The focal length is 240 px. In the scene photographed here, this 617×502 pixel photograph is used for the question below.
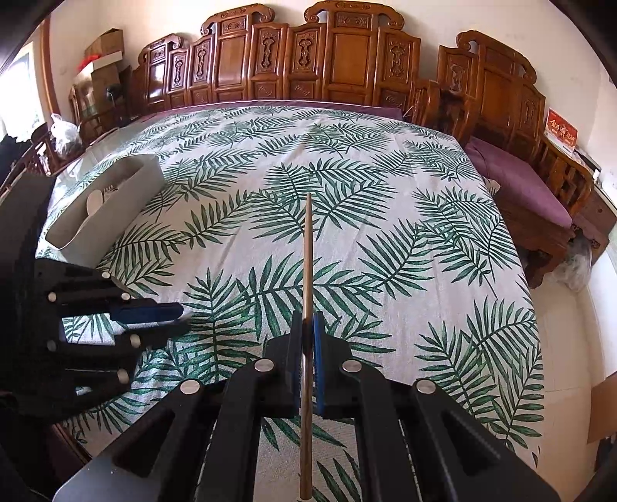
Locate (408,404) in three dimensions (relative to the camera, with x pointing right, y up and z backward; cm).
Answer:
(3.4, -4.8, -6.4)

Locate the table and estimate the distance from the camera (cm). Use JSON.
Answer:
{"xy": [385, 192], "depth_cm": 29.1}

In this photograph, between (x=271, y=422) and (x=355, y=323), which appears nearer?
(x=271, y=422)

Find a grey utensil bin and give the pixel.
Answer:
(104,208)

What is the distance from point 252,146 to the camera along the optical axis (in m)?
0.39

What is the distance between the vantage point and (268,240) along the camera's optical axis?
9.24 inches

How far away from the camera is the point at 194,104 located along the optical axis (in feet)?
3.96

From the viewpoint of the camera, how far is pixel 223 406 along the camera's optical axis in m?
0.06

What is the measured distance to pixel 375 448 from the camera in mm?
43

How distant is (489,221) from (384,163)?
0.619 ft

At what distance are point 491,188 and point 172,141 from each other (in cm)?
88.2

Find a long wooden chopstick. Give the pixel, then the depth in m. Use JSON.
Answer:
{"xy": [307, 255], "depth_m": 0.156}

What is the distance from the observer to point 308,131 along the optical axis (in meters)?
0.43

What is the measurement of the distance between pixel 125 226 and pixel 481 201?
530mm

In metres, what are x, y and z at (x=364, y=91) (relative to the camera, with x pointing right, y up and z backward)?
(0.289, 0.853, -0.955)

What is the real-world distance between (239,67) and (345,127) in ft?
3.66

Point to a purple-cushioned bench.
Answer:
[516, 182]

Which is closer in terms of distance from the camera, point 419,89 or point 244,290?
point 244,290

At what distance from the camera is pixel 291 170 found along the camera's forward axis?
32.4 cm

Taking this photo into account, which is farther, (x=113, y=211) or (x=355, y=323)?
(x=113, y=211)

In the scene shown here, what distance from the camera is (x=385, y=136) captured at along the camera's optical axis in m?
0.43
